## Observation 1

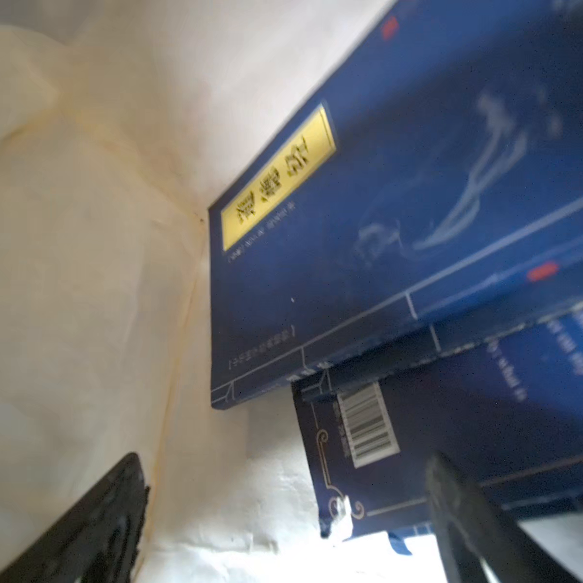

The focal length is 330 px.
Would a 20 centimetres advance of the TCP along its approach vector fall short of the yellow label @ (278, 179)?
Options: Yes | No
No
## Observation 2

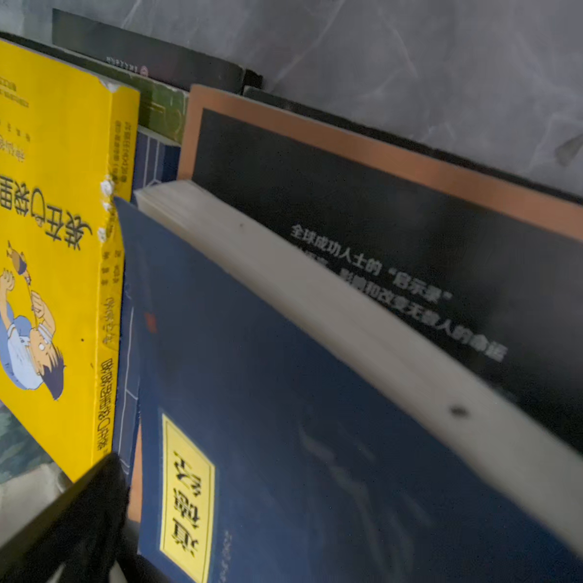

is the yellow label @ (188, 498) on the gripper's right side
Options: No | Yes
No
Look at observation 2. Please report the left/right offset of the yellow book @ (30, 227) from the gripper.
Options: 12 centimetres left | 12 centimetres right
12 centimetres left
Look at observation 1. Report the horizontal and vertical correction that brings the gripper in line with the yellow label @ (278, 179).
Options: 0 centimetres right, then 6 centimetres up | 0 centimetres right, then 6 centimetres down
0 centimetres right, then 6 centimetres up
